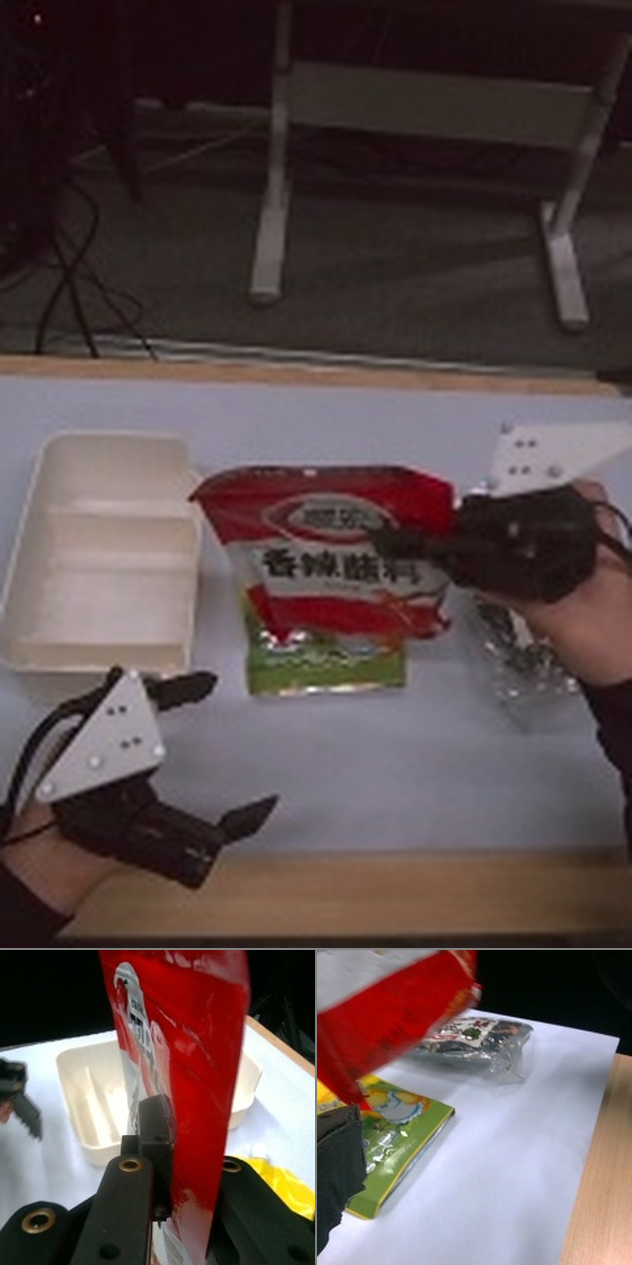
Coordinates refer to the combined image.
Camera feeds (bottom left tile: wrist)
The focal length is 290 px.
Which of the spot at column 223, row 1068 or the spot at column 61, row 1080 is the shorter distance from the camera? The spot at column 223, row 1068.
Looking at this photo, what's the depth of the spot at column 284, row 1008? About 1490 mm.
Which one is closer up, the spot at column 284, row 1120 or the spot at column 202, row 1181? The spot at column 202, row 1181.
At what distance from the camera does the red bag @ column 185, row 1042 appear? About 59 mm.
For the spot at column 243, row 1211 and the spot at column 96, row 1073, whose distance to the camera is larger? The spot at column 96, row 1073.
